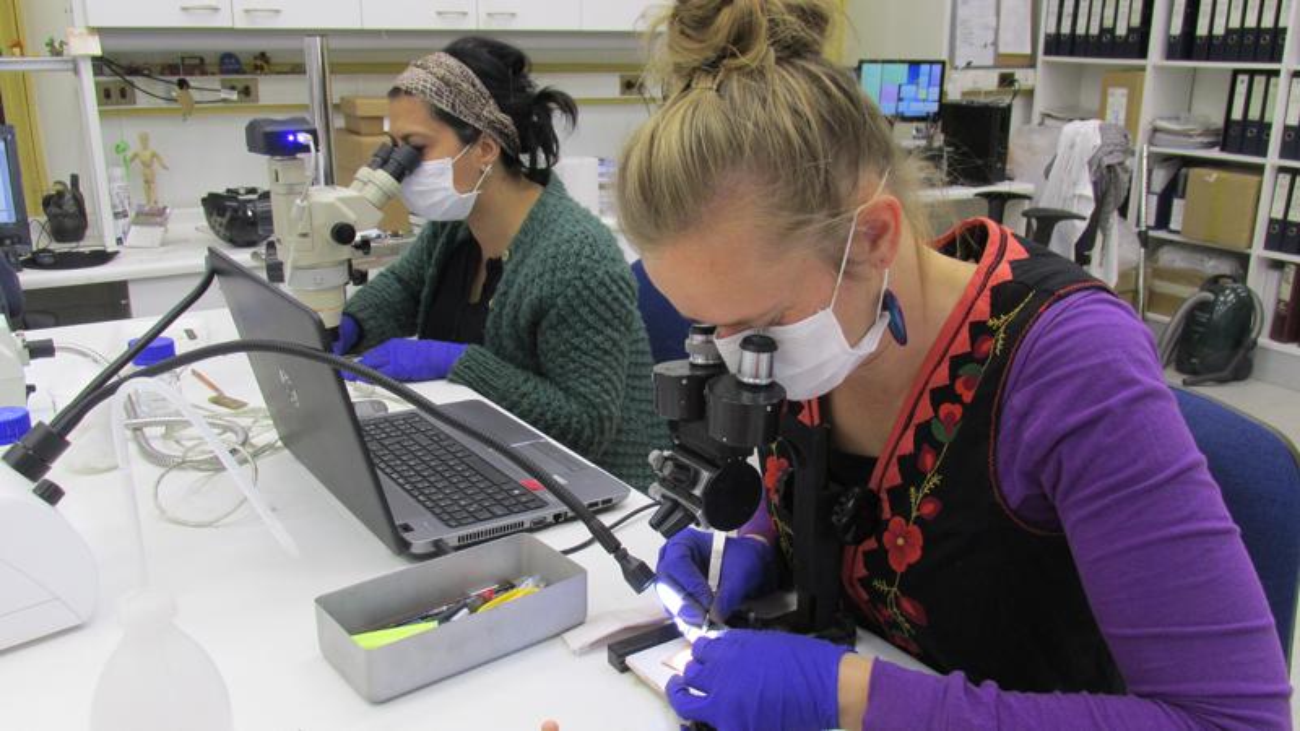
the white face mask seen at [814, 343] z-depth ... 1103 mm
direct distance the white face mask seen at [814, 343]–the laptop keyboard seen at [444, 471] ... 424 mm
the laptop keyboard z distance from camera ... 1375 mm
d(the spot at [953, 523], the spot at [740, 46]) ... 381 mm
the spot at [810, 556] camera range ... 1104 mm
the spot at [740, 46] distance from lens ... 1075 mm
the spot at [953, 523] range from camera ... 1123 mm
